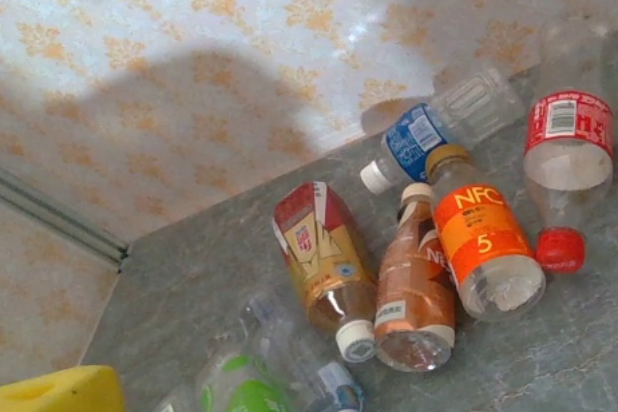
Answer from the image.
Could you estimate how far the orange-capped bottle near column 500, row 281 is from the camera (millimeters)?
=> 344 millimeters
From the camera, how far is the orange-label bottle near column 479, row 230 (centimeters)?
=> 35.9 centimeters
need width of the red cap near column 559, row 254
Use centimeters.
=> 2.9 centimeters
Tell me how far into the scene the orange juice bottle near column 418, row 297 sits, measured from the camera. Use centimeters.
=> 35.8 centimeters
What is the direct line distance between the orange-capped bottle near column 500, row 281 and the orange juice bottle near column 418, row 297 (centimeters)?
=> 5.7 centimeters
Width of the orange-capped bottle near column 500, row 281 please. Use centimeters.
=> 5.4 centimeters
